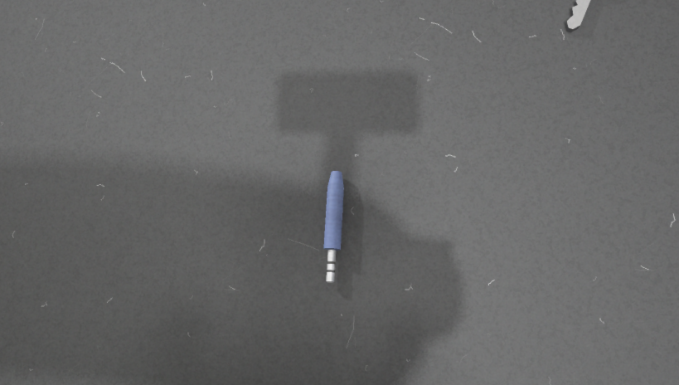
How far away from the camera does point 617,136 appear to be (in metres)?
0.192

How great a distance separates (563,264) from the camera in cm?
18.3

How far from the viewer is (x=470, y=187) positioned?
0.642 ft

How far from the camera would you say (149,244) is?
0.691ft

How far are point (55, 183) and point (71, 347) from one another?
0.263 feet

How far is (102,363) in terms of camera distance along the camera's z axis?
0.199 m

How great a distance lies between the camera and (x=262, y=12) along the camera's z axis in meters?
0.235

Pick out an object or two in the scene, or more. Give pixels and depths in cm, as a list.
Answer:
- plug (333, 221): 19.3 cm

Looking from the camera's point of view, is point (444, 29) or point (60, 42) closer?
point (444, 29)

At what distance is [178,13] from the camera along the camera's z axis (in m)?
0.242

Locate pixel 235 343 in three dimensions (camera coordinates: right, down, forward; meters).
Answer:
(-0.044, 0.064, 0.193)

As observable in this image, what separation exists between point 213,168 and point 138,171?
0.039 m

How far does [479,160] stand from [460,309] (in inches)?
2.51

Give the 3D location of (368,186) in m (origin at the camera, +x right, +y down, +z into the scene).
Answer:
(0.013, -0.003, 0.203)

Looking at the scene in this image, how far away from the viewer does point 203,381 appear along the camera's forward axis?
0.191m

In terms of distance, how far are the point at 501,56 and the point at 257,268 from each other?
5.76 inches

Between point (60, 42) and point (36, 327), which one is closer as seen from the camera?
point (36, 327)
